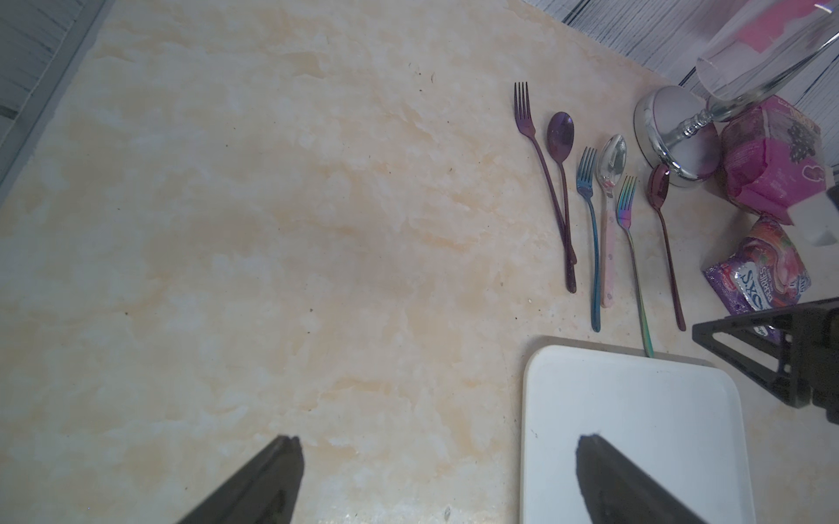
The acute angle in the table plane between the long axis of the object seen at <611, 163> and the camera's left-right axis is 80°.
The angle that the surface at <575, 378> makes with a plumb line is 89°.
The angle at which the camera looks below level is 69°.
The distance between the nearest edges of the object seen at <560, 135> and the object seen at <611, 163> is 4.0 cm.
